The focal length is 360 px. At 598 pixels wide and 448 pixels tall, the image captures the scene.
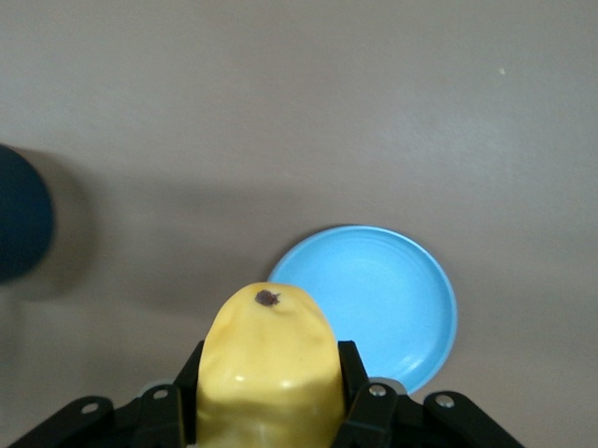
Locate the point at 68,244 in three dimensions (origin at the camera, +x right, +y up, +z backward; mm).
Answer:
(-263, -21, -406)

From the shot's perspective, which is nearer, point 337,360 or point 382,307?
point 337,360

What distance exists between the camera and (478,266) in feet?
1.232

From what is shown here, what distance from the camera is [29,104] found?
1.266 feet

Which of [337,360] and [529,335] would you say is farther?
[529,335]

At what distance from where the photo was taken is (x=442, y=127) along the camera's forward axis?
1.174 ft

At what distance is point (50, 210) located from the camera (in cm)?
39.3

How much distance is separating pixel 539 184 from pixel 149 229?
1.346 ft

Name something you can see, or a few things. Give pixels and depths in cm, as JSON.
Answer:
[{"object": "oval yellow potato", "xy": [268, 374], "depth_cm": 10.4}]

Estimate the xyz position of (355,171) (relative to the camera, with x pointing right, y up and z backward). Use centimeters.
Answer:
(5.6, 5.6, -37.1)

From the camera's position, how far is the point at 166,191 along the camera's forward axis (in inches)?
15.30

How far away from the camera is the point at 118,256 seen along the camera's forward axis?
40.4 cm

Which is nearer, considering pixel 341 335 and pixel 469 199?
pixel 469 199

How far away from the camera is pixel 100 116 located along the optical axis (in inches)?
15.03

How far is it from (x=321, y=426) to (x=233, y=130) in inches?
12.55

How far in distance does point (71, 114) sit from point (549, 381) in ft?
1.938

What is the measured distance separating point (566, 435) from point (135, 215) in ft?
1.745

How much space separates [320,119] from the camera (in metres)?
0.365
